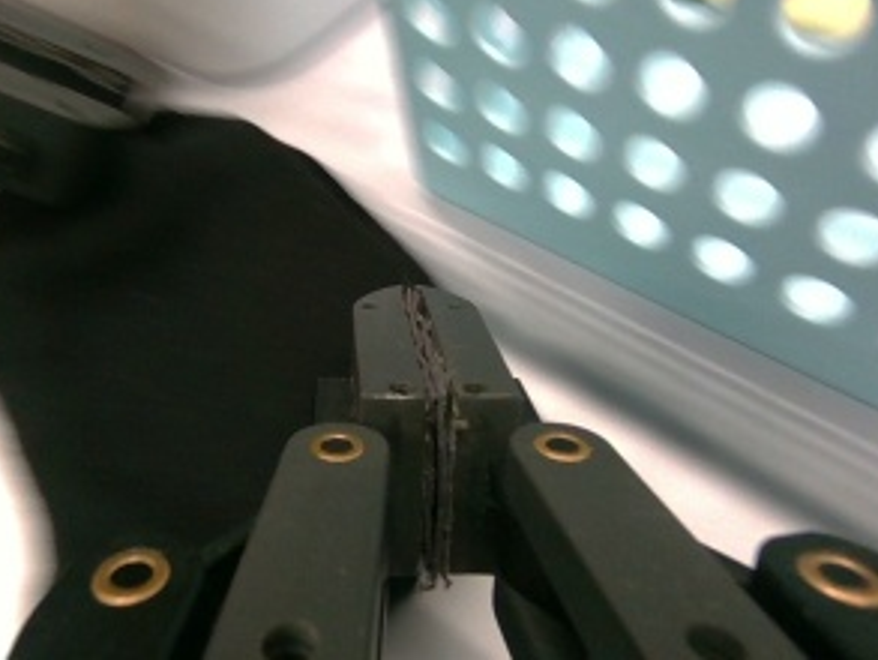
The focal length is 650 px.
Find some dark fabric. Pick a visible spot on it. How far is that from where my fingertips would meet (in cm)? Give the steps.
Where the fingertips would meet: pixel (403, 337), depth: about 11.2 cm
Dark fabric: pixel (148, 307), depth: about 14.5 cm
Forward = object depth - fingertip depth = 14.5 - 11.2 = 3.3 cm
Right of the fingertips: about -5.4 cm
Down from the fingertips: about -0.5 cm
Straight-line distance = sqrt(forward^2 + right^2 + down^2) = sqrt(3.3^2 + (-5.4)^2 + (-0.5)^2) = 6.3 cm
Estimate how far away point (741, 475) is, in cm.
11.1
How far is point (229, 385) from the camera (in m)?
0.124
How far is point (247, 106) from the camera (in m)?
0.201
